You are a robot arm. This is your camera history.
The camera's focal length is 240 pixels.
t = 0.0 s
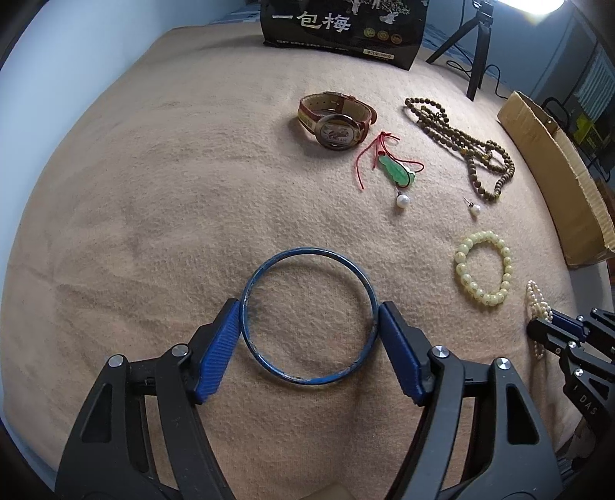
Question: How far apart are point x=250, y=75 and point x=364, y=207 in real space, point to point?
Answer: 20.5 centimeters

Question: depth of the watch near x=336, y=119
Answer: 15.0 centimeters

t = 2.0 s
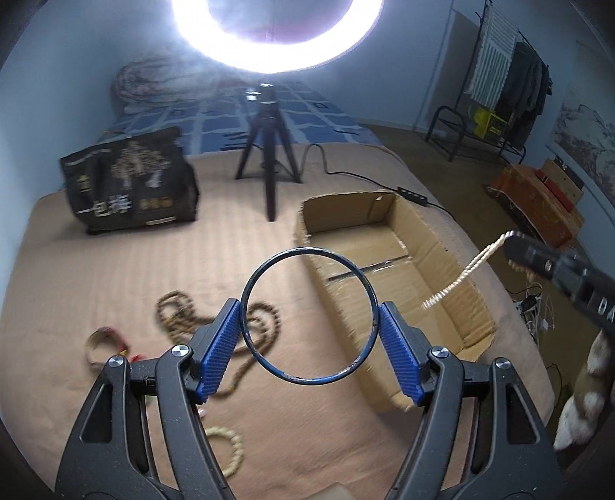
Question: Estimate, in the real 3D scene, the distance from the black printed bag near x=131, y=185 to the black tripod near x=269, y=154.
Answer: 21.6 centimeters

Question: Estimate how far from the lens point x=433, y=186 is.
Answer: 120.2 centimeters

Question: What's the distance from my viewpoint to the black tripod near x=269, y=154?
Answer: 32.6 centimeters

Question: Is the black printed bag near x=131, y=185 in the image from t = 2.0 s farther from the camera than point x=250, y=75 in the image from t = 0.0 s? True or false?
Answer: true

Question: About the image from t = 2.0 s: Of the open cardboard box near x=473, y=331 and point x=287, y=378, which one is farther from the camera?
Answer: the open cardboard box near x=473, y=331

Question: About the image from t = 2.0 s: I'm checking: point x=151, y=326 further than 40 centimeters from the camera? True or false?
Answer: false

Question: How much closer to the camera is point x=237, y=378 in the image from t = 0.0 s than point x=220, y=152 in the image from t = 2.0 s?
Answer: 38.8 centimeters

